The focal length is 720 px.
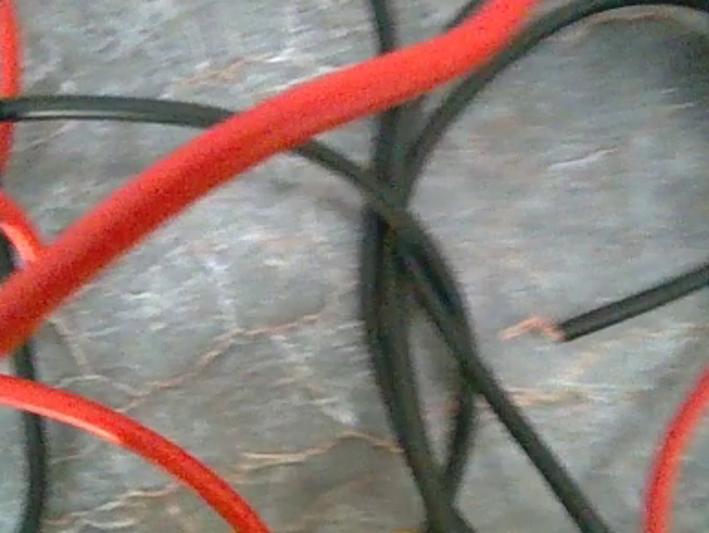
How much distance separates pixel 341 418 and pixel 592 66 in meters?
0.070

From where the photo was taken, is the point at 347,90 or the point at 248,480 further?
the point at 248,480

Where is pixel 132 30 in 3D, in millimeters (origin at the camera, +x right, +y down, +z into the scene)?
(-35, -37, 113)

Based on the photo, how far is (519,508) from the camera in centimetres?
11.1

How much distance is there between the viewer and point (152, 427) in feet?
0.349

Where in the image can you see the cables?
[283,132]

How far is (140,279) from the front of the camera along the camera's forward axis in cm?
10.9

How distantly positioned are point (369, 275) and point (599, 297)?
1.47 inches

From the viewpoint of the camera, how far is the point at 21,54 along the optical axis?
0.362ft

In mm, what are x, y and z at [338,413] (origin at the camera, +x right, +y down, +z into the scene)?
(-3, 23, 109)

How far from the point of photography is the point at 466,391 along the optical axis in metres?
0.111

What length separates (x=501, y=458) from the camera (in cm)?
11.1

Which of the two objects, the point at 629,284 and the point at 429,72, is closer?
the point at 429,72

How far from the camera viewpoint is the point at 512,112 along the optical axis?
0.386 ft

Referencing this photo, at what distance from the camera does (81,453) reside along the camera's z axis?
0.344ft

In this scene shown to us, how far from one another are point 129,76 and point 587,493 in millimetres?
97
